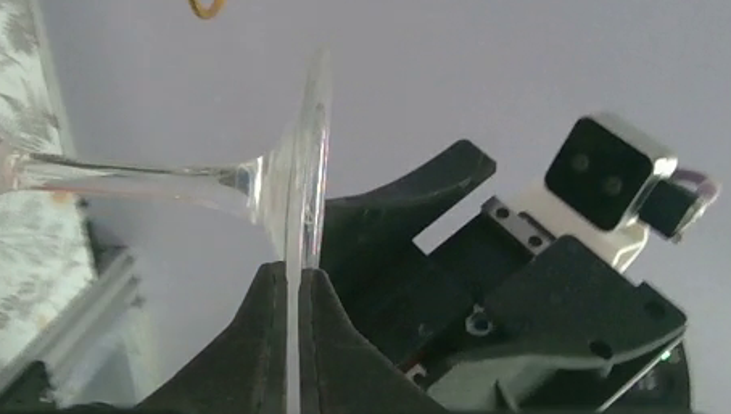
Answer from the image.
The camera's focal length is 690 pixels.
point (530, 374) range from camera (mm) = 246
sensor-to-point (660, 105) distance (mm) = 677
measured depth of point (155, 94) (mm) = 754
dist point (728, 28) to point (313, 360) (mm) = 663
distance between point (660, 105) and point (155, 94) (mm) = 521
more distant: point (648, 107) or point (313, 360) = point (648, 107)
closer one (point (728, 28), point (137, 150)) = point (728, 28)
